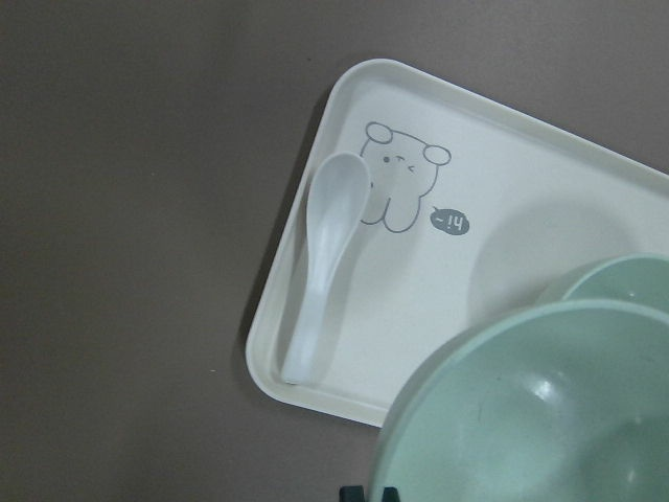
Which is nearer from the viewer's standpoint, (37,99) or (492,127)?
(37,99)

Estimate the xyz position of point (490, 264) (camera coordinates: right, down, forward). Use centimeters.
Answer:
(10.5, 0.7, 32.8)

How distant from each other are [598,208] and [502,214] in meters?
0.073

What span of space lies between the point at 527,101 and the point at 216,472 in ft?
1.035

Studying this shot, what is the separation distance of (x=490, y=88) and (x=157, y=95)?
0.689 ft

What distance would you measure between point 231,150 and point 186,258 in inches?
2.80

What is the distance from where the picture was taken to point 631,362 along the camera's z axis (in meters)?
0.183

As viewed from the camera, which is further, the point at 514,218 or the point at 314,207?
the point at 514,218

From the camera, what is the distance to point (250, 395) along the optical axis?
0.308m

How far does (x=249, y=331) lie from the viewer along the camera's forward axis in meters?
0.304

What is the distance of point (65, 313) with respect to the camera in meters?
0.284

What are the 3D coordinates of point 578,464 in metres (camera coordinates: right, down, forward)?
(0.098, 0.085, 0.196)

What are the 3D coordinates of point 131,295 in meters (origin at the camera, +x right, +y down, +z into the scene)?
(-0.122, 0.025, 0.290)

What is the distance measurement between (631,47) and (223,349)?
1.130 ft

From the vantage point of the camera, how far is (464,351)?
173 mm

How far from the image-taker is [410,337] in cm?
32.2

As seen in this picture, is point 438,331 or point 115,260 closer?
point 115,260

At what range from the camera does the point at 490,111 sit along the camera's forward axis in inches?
12.40

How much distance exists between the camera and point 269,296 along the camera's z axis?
301 mm

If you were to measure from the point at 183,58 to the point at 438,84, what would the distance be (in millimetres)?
155

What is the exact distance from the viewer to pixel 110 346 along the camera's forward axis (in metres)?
0.290
